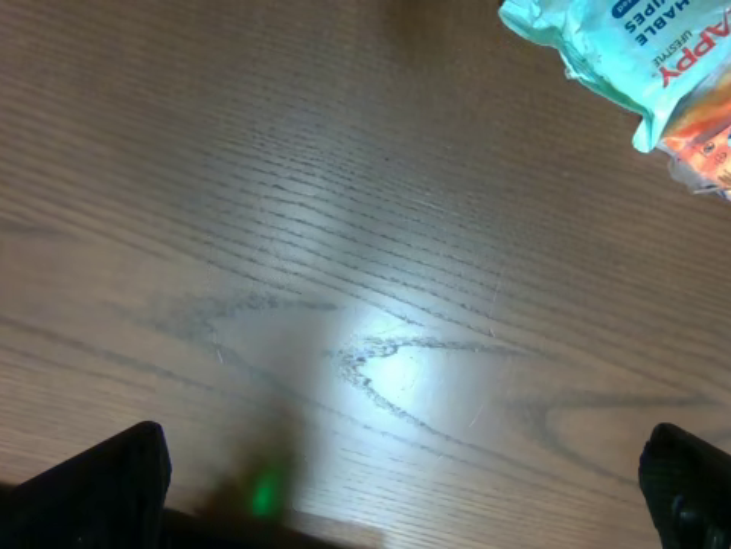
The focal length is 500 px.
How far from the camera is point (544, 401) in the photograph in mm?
281

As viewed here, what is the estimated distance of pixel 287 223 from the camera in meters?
0.248

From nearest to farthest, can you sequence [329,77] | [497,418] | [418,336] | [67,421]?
[329,77] < [418,336] < [497,418] < [67,421]

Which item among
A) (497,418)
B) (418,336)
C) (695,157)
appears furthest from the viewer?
(497,418)

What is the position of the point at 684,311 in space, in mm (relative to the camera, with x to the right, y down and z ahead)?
(169, 20, 247)

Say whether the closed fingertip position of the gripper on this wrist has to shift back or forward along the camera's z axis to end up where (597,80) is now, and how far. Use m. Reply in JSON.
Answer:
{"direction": "forward", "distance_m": 0.084}

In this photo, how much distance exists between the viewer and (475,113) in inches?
8.52

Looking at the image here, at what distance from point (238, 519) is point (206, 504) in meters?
0.025

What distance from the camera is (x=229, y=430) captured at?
0.313 m

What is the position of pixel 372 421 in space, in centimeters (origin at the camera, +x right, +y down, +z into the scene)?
(0.5, 8.9, 29.9)

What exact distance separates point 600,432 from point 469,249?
14.7 centimetres

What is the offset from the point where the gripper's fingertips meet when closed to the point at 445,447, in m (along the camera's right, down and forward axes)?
(0.043, 0.073, 0.209)

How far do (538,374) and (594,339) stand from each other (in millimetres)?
37

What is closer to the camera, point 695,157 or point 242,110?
point 695,157

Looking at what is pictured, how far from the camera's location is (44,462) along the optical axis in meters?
0.341

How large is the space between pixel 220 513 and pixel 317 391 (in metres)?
0.133

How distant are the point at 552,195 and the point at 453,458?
17.5cm

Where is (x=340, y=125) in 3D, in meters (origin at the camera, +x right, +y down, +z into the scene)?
(-0.011, -0.067, 0.225)

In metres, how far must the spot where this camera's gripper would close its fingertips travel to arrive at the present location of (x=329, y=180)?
0.164

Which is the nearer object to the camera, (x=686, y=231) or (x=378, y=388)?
(x=686, y=231)

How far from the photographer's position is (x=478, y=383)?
280mm

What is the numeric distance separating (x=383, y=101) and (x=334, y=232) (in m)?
0.067

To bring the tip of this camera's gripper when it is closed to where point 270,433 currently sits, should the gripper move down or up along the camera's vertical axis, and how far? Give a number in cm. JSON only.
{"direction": "down", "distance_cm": 6.5}

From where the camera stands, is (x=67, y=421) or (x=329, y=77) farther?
(x=67, y=421)

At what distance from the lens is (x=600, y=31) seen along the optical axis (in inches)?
6.70

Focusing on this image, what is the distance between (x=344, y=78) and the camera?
0.709 ft

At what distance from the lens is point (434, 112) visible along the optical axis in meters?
0.218
